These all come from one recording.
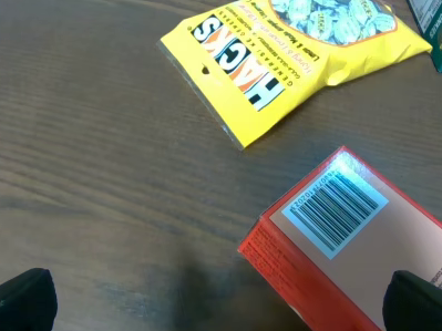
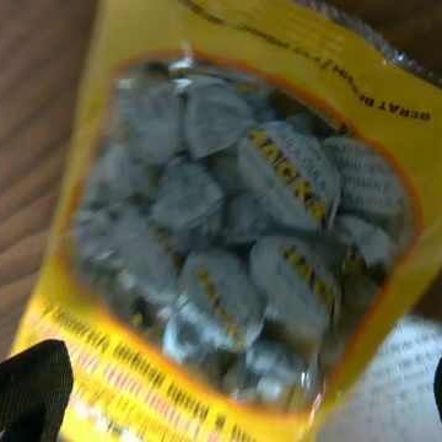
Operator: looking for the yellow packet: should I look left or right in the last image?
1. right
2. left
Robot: 1
